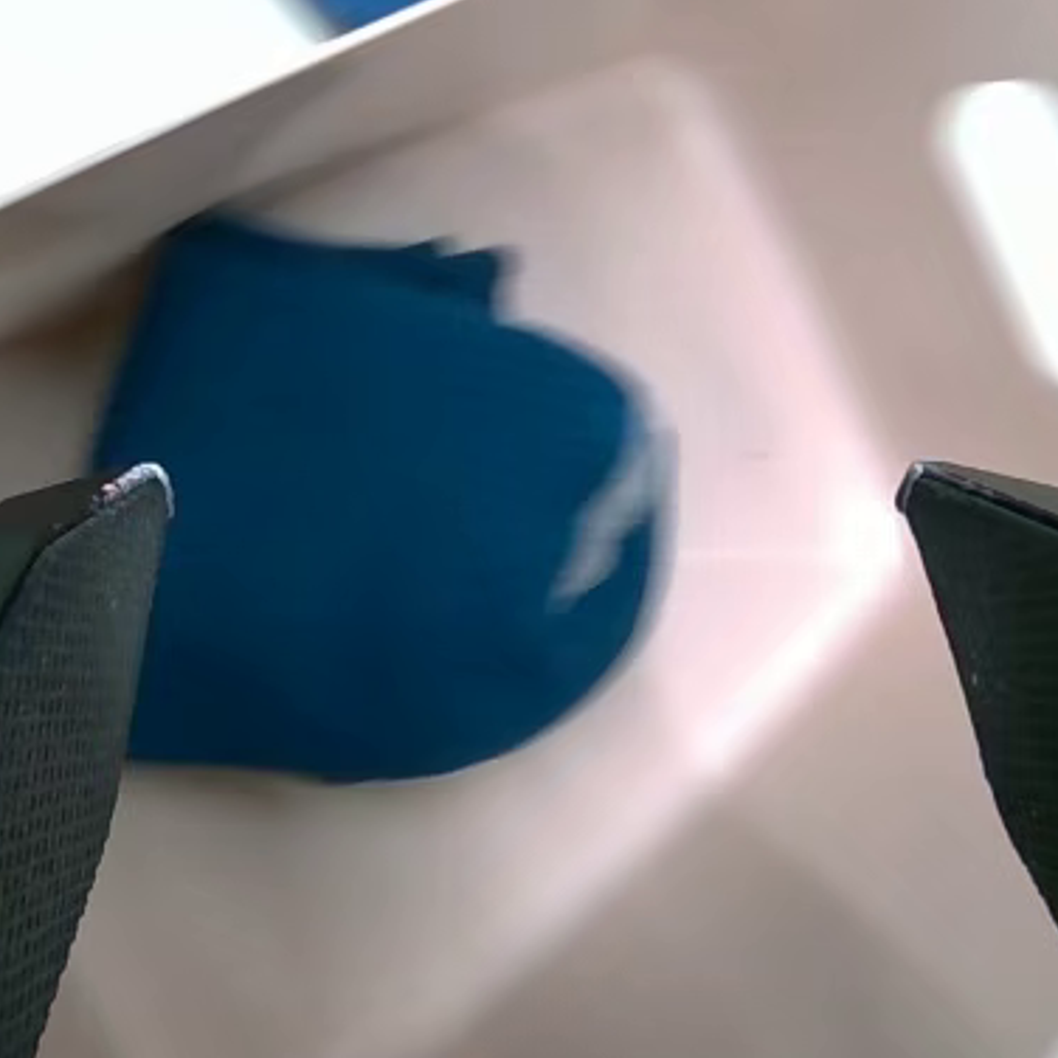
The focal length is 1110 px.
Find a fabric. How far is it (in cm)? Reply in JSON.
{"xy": [412, 541], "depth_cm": 18.1}
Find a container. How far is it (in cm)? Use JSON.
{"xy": [713, 113], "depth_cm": 24.7}
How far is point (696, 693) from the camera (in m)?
0.24
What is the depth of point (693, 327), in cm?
24.8
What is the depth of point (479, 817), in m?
0.21
